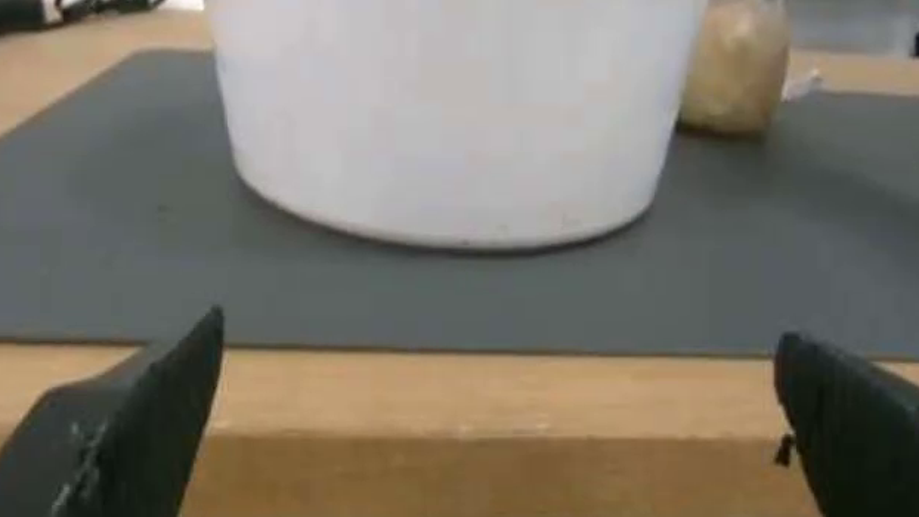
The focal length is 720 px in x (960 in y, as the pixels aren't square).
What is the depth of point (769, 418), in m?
0.212
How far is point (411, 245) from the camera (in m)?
0.287
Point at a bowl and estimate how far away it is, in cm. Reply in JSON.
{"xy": [457, 55], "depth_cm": 24.0}
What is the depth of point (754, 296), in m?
0.276
